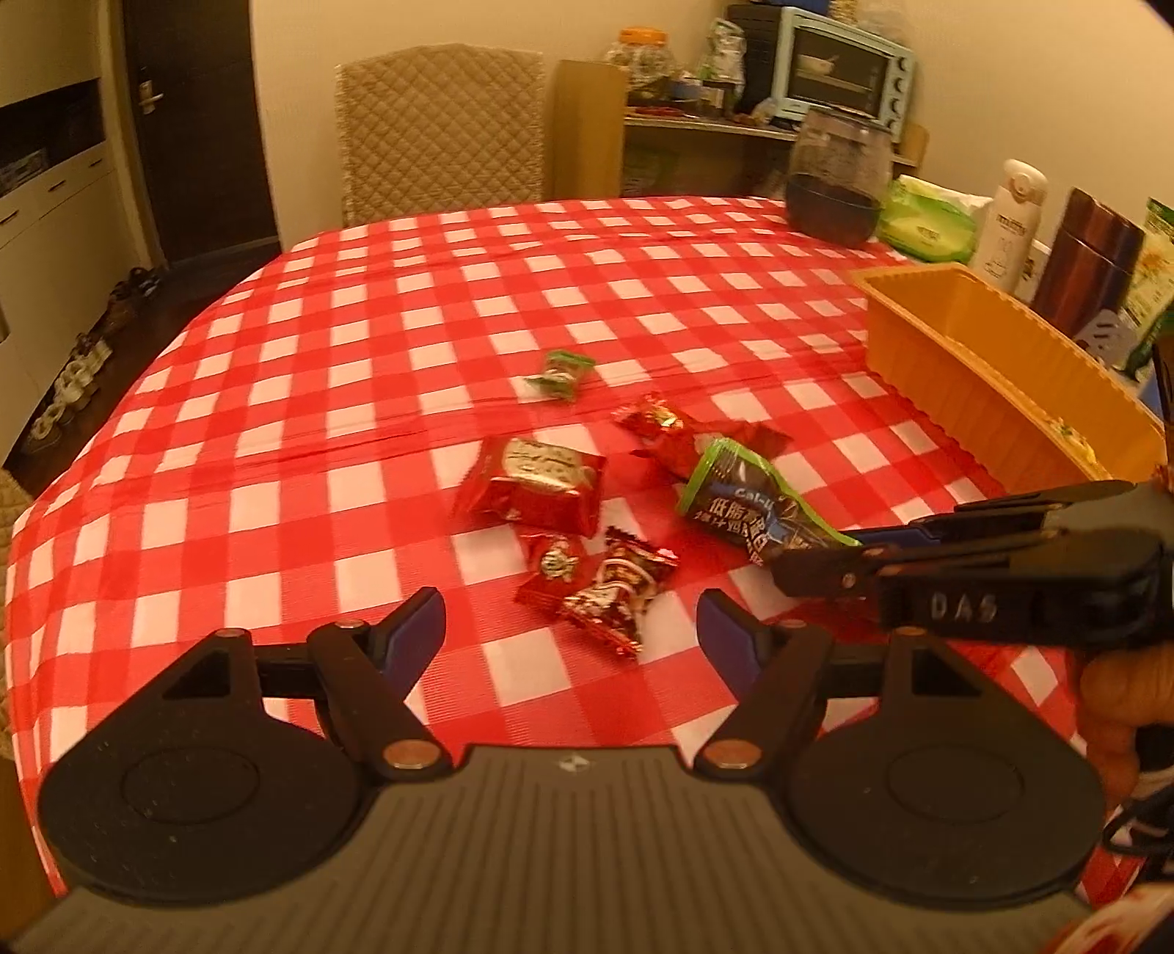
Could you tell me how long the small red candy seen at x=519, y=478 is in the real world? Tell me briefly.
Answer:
around 5.9 cm
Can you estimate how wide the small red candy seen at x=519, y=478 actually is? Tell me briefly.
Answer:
Best guess: 3.6 cm.
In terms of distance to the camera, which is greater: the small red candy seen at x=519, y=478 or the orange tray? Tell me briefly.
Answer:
the orange tray
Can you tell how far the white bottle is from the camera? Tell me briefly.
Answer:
Its depth is about 42.5 cm.
